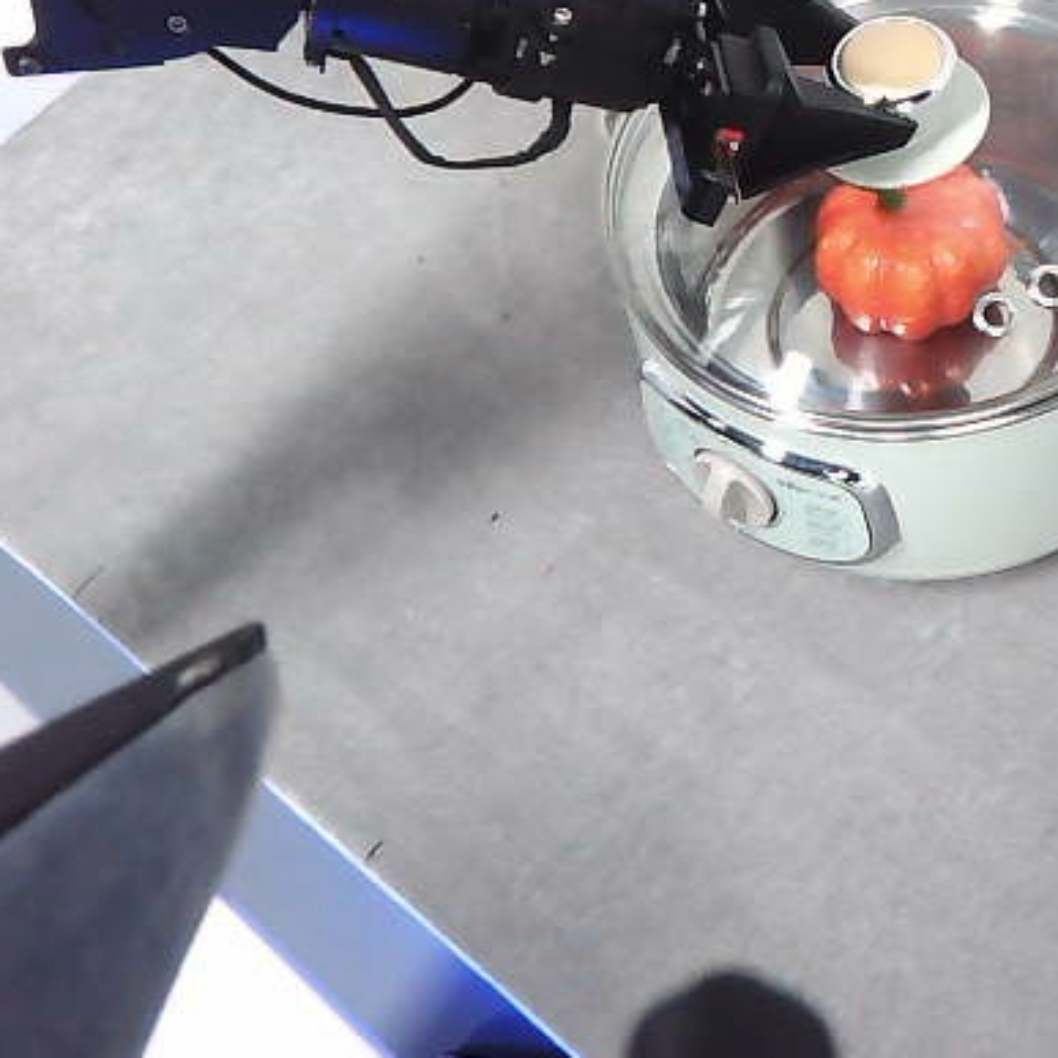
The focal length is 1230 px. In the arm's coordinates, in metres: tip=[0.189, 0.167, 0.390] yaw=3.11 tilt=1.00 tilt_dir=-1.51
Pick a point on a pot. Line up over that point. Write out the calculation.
Pot: pixel (958, 452)
Spot straight below the gripper: below the image
Offset right in the image: about 0.055 m
Offset up in the image: about 0.187 m
Image right, in the arm's axes = (cos(yaw), sin(yaw)) = (cos(3.11), sin(3.11)) = (-1.000, 0.032)
Image up, in the arm's axes = (-sin(yaw), cos(yaw)) = (-0.032, -1.000)
Move = offset right * image right + offset up * image up = 0.055 * (-1.000, 0.032) + 0.187 * (-0.032, -1.000) = (-0.061, -0.185) m
Target = tip + move = (0.189, 0.167) + (-0.061, -0.185) = (0.128, -0.018) m
Distance to move = sqrt((-0.061)^2 + (-0.185)^2) = 0.195 m
Lined up to begin with (within 0.02 m)? 0.195 >= 0.02, so no
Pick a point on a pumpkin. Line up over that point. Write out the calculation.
Pumpkin: pixel (911, 258)
Spot straight below the gripper: below the image
Offset right in the image: about 0.049 m
Offset up in the image: about 0.294 m
Image right, in the arm's axes = (cos(yaw), sin(yaw)) = (cos(3.11), sin(3.11)) = (-1.000, 0.032)
Image up, in the arm's axes = (-sin(yaw), cos(yaw)) = (-0.032, -1.000)
Move = offset right * image right + offset up * image up = 0.049 * (-1.000, 0.032) + 0.294 * (-0.032, -1.000) = (-0.058, -0.292) m
Target = tip + move = (0.189, 0.167) + (-0.058, -0.292) = (0.131, -0.125) m
Distance to move = sqrt((-0.058)^2 + (-0.292)^2) = 0.298 m
Lined up to begin with (within 0.02 m)? 0.298 >= 0.02, so no
